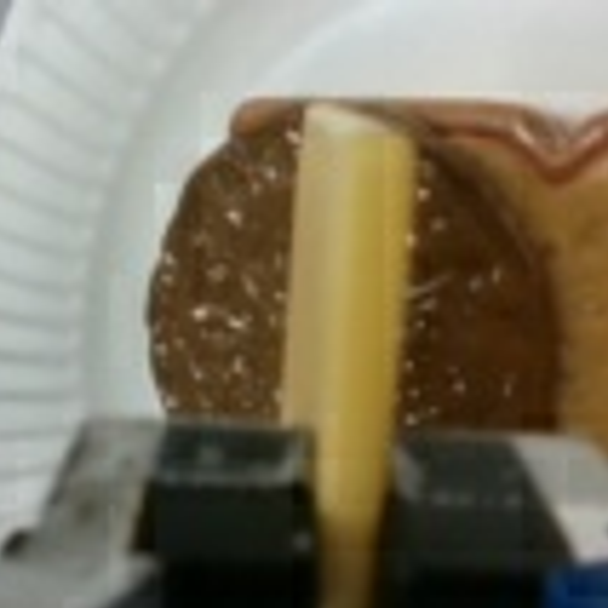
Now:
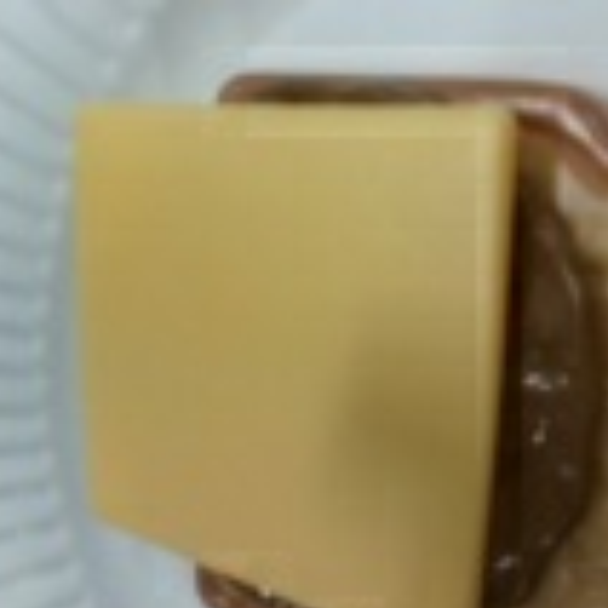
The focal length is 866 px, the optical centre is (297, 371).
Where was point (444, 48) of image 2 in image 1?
[423, 75]
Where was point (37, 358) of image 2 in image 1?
[71, 349]
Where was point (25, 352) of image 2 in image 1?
[61, 344]
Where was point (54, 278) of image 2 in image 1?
[87, 277]
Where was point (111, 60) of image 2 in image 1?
[140, 87]
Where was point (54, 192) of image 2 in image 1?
[88, 201]
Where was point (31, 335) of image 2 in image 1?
[66, 328]
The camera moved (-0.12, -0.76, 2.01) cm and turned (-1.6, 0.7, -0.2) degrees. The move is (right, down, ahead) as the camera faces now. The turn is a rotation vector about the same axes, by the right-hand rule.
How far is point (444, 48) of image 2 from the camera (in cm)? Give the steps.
In image 1: (423, 75)
Lens distortion: small
With the camera's turn undone = (423, 75) rotated by (1.6, -0.7, 0.2) degrees = (415, 49)
Disparity in x = 415 - 444 = -29 px
Pixels from centre = 415 - 297 = 118 px
Depth = (focal length * move right - pixels from centre * move ahead) / disparity = (866 * (-0.12) - 118 * 2.01) / (-29) = (-103.92 - 237.18) / (-29) = -341.1 / (-29) = 11.8 cm
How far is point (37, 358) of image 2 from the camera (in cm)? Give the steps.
In image 1: (71, 349)
Lens distortion: small
With the camera's turn undone = (71, 349) rotated by (1.6, -0.7, 0.2) degrees = (60, 324)
Disparity in y = 324 - 358 = -34 px
Pixels from centre = 324 - 371 = -47 px
Depth = (focal length * move down - pixels from centre * move ahead) / disparity = (866 * (-0.76) - (-47) * 2.01) / (-34) = (-658.16 - (-94.47)) / (-34) = -563.69 / (-34) = 16.6 cm
